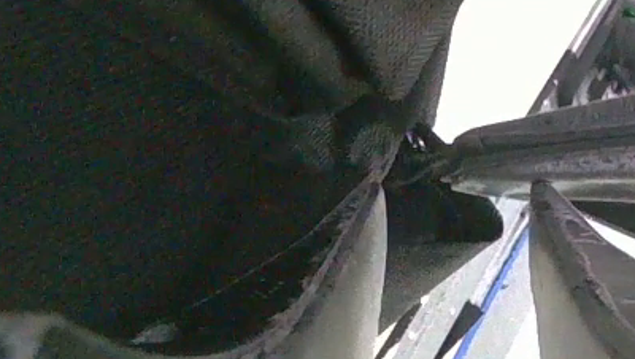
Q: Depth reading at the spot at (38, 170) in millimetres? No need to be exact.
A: 94
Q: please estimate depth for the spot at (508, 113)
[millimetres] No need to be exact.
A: 367
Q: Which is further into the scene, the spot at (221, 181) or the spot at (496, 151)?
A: spot at (496, 151)
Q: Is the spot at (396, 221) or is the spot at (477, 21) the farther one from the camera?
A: spot at (477, 21)
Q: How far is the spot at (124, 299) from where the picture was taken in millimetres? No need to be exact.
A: 112
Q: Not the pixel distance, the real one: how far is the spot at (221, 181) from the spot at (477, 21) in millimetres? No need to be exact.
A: 233
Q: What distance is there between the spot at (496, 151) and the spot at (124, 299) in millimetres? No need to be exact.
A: 78
